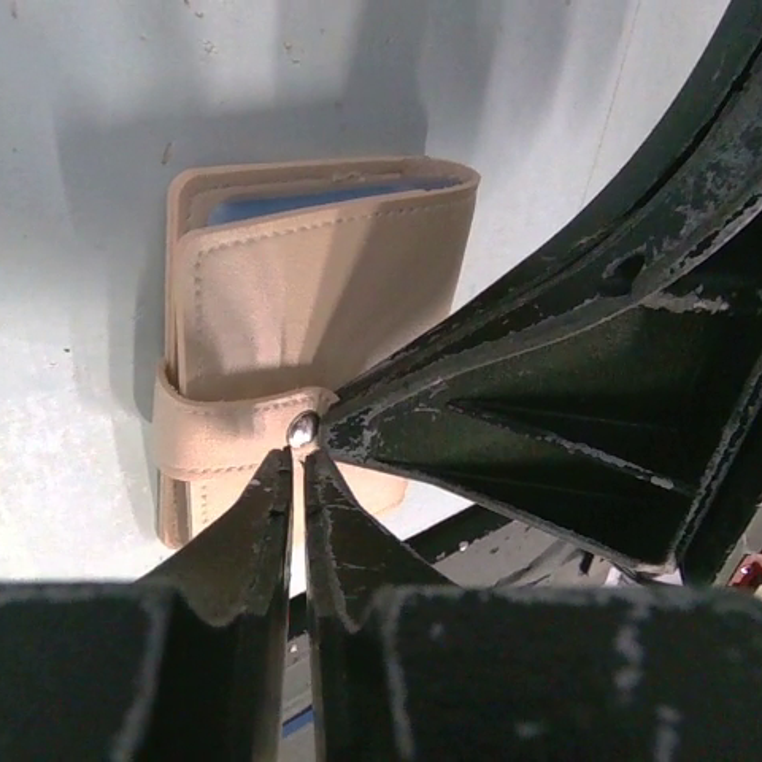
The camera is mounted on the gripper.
How much lateral travel brings the tool tip in line with the tan card holder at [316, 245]?
Answer: 0.4 centimeters right
Determine the axial distance between the fingertips and the tan card holder.
Answer: 3.1 centimeters
